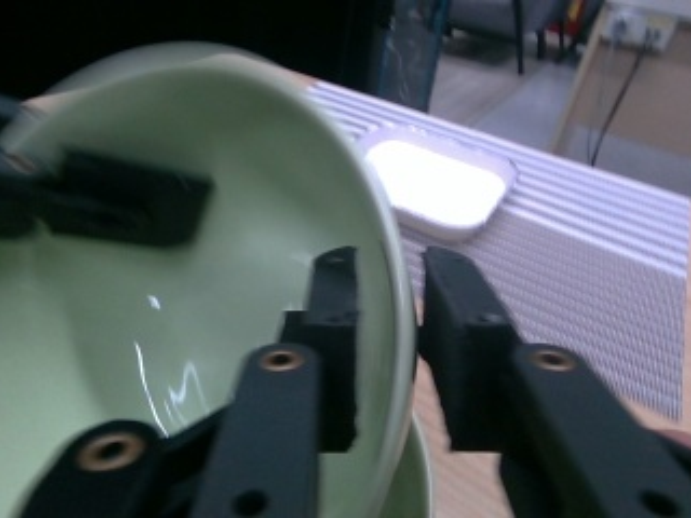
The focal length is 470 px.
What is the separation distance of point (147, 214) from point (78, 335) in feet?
0.172

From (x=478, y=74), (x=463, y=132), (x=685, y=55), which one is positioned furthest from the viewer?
(x=478, y=74)

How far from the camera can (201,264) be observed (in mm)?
148

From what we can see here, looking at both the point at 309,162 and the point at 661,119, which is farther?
the point at 661,119

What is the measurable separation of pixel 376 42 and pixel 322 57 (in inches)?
7.22

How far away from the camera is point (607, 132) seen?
1.456 metres

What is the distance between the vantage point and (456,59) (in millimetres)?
3068

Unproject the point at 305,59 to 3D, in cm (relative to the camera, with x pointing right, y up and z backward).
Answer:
(-12.6, 63.6, -149.1)

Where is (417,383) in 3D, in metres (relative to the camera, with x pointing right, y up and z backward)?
(0.040, -0.069, -0.260)

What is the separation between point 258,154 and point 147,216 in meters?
0.033

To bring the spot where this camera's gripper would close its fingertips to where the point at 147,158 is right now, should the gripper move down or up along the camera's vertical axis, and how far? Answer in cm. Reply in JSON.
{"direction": "up", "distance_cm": 3.3}

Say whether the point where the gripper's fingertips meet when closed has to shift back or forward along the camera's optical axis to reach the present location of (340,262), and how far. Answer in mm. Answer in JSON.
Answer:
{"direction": "back", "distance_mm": 19}

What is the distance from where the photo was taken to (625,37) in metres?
1.303

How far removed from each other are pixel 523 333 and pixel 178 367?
218 millimetres

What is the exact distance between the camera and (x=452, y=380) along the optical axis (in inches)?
2.93

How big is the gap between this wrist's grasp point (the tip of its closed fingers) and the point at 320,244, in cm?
3.2

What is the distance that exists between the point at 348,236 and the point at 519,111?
8.575ft

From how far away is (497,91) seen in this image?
103.84 inches

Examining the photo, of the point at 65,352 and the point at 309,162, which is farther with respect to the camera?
the point at 65,352

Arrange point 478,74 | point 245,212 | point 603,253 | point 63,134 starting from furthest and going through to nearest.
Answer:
point 478,74, point 603,253, point 245,212, point 63,134

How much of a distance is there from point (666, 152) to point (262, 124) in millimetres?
1641

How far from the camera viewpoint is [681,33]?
1.230 meters

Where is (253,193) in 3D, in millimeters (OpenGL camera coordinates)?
(-26, 19, -136)

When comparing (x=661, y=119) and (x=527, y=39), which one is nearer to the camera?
(x=661, y=119)

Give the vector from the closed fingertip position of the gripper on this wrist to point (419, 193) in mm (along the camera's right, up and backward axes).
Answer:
(56, 65, -302)

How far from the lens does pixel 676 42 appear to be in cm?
124.2

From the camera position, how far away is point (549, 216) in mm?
409
